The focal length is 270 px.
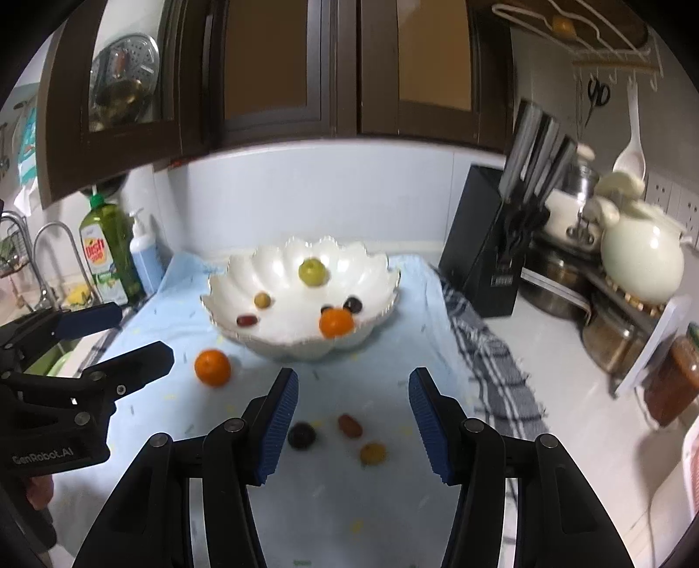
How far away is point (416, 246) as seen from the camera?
20.67 inches

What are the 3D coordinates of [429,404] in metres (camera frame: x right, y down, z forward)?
(0.028, 0.038, 0.090)

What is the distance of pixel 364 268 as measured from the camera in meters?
0.446

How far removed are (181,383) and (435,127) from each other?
0.629m

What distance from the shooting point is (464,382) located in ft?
0.932

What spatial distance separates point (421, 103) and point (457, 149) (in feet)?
0.398

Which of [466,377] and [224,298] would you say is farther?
[224,298]

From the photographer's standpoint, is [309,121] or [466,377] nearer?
[466,377]

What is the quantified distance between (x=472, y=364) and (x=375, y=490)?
0.671 feet

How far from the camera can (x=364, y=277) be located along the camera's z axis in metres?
0.440

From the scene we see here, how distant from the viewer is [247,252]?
508mm

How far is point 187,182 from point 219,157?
0.083m

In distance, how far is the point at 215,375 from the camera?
10.82 inches

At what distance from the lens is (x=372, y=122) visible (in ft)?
1.452

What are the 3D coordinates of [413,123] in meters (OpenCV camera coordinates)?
(0.120, -0.357, 0.449)

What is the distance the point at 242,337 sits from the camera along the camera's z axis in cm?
26.7

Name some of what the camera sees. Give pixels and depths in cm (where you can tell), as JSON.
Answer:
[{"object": "white kettle", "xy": [642, 258]}, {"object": "checked towel", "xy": [494, 367], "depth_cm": 31.3}, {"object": "black knife block", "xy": [485, 245], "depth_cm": 34.5}, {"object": "dark grape", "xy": [302, 435], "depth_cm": 22.3}, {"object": "white scalloped bowl", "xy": [227, 280], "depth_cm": 40.2}, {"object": "red grape", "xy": [350, 425], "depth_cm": 24.2}]

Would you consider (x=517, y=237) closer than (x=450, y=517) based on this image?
No
